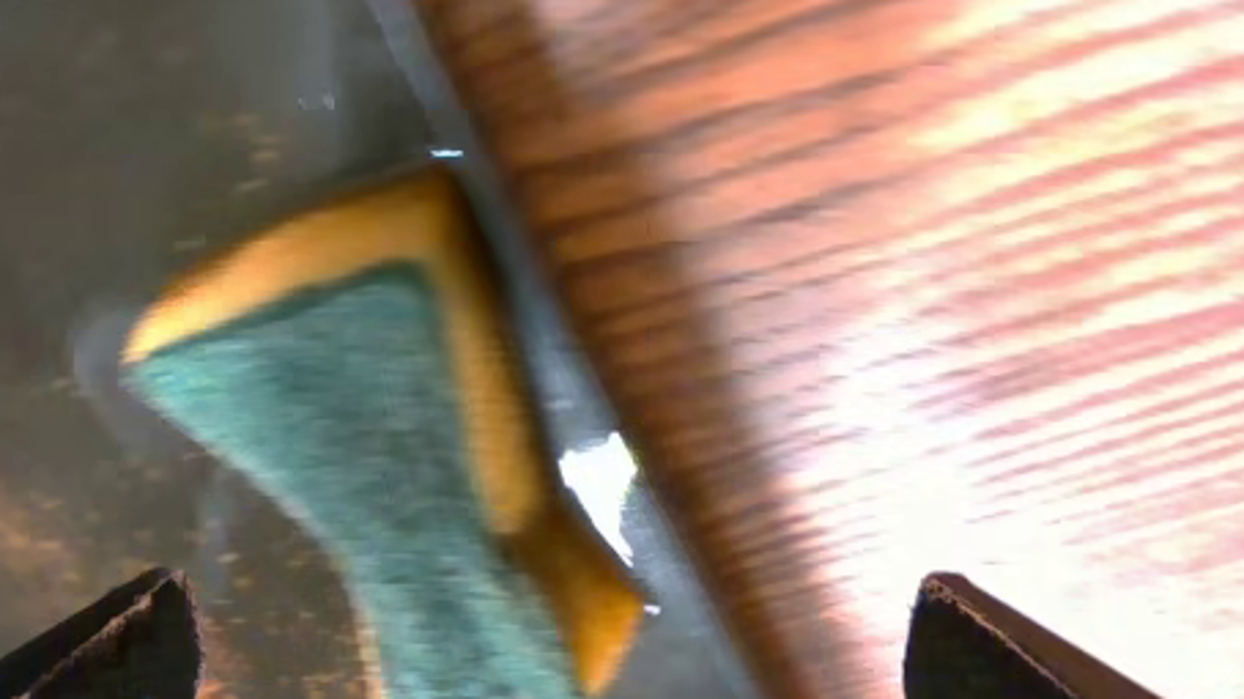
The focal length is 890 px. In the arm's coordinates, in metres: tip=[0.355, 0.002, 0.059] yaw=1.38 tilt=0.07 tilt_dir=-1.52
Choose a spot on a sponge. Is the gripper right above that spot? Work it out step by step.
Sponge: pixel (376, 461)
Going straight down, the gripper lands at: (574, 334)
Error right in the image ≈ -0.027 m
Error up in the image ≈ -0.006 m
Image right, in the arm's axes = (cos(yaw), sin(yaw)) = (cos(1.38), sin(1.38)) = (0.190, 0.982)
Image up, in the arm's axes = (-sin(yaw), cos(yaw)) = (-0.982, 0.190)
Move = error right * image right + error up * image up = -0.027 * (0.190, 0.982) + (-0.006) * (-0.982, 0.190) = (0.001, -0.028) m
New position = tip + move = (0.355, 0.002) + (0.001, -0.028) = (0.356, -0.026) m
Length of the move = sqrt(0.001^2 + (-0.028)^2) = 0.028 m
Lined up (within 0.02 m)? 0.028 >= 0.02, so no
